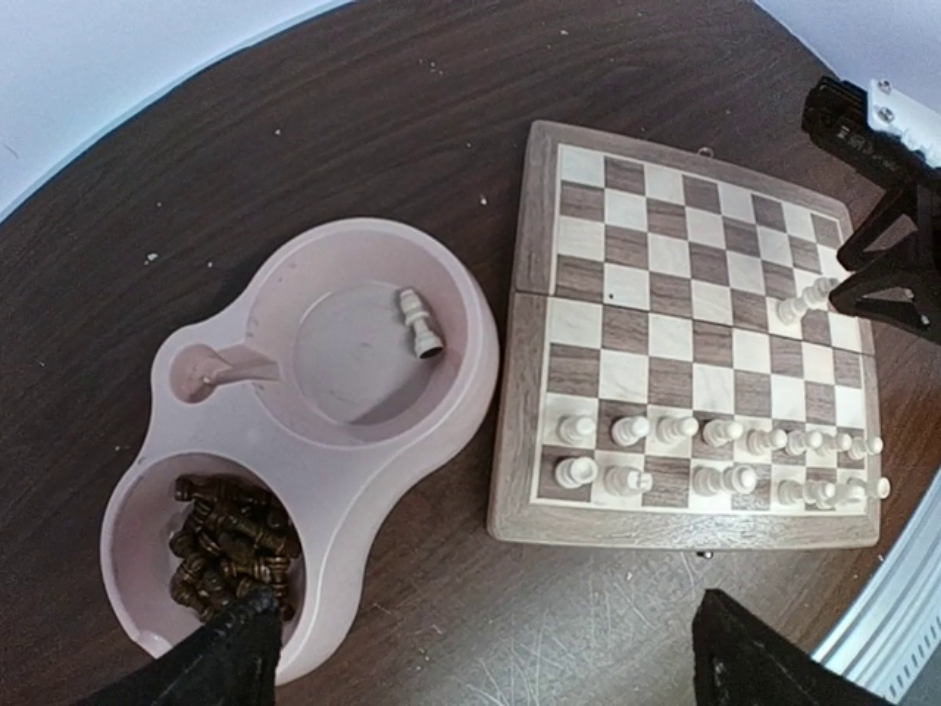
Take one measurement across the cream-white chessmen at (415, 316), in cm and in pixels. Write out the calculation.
True size: about 4.6 cm
Edge pixels: (403, 289), (433, 357)
Size in pixels = sqrt((433 - 403)^2 + (357 - 289)^2) = 74 px
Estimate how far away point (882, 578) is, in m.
0.283
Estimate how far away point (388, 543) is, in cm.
27.4
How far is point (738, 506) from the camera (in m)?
0.269
